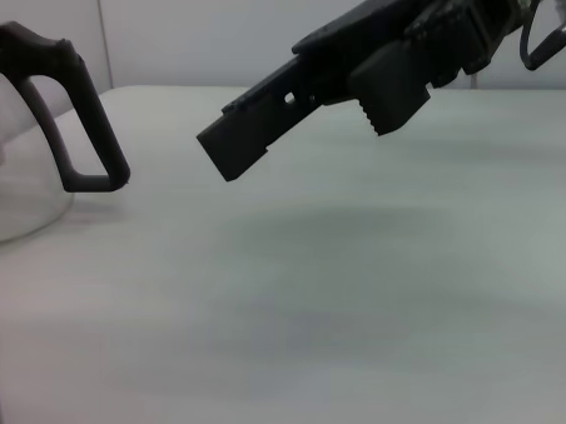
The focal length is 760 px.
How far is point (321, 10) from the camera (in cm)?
76.6
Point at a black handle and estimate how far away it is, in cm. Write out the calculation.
Position in the image: (25, 56)
Endpoints: (19, 23), (110, 191)
Apparent span = sqrt((110 - 19)^2 + (191 - 23)^2) = 191 px
True span: about 10.9 cm
Depth = focal length * true span / apparent span = 760 * 10.9 / 191 = 43.4 cm
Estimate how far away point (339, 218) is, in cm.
46.7
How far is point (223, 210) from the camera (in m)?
0.487
